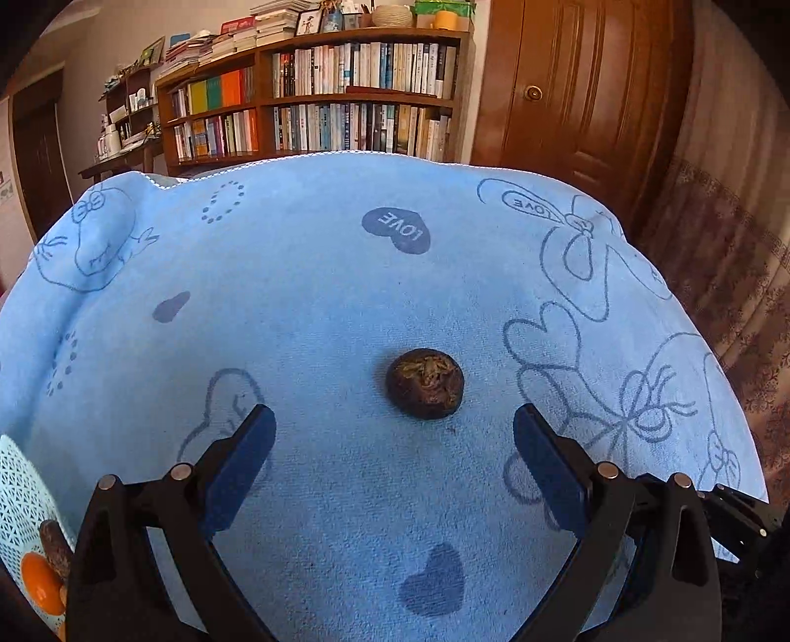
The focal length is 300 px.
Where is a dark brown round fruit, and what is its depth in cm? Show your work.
Position in the image: (423, 380)
Opposite edges: (385, 383), (463, 383)
Size in pixels = 463 − 385 = 78 px
Actual size ≈ 4.2 cm
Depth = focal length × actual size ÷ size in pixels = 300 × 4.2 ÷ 78 = 16.2 cm
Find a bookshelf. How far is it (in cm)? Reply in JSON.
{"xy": [261, 103], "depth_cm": 95.3}
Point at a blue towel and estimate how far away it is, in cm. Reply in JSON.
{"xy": [171, 306], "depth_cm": 19.2}
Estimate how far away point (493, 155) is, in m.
1.06
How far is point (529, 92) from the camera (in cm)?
82.6
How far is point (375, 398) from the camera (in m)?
0.17
